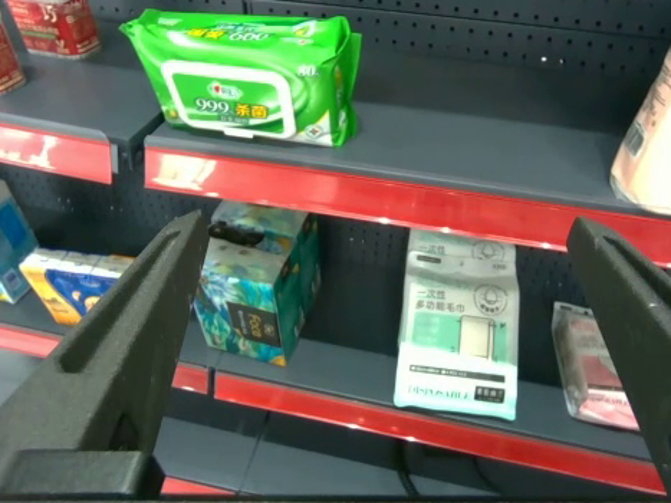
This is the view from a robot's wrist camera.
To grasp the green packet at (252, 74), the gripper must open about 102 mm.
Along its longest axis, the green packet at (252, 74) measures 174 mm.
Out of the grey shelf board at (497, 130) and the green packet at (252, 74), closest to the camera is the green packet.
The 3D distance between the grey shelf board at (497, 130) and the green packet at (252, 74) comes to 251 mm.
